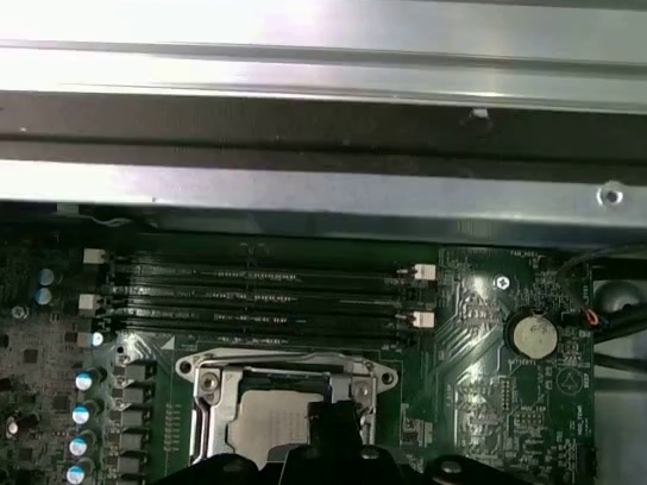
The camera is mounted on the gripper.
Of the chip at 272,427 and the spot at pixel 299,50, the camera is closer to the chip at 272,427.
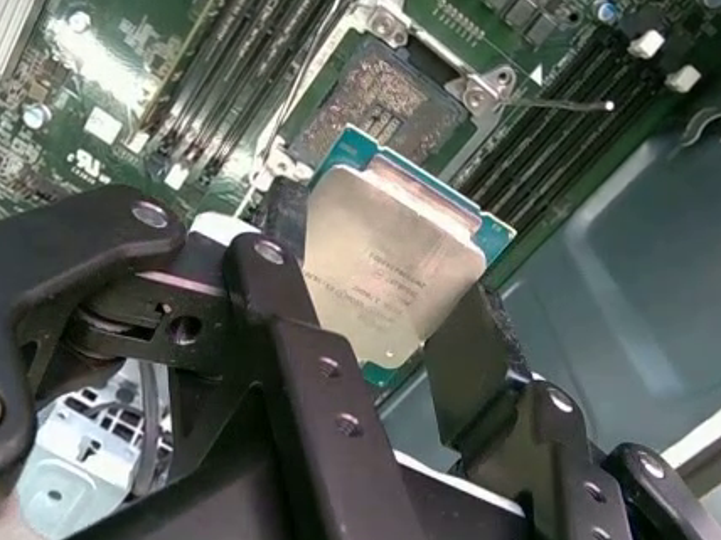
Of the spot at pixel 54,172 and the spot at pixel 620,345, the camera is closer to the spot at pixel 620,345.
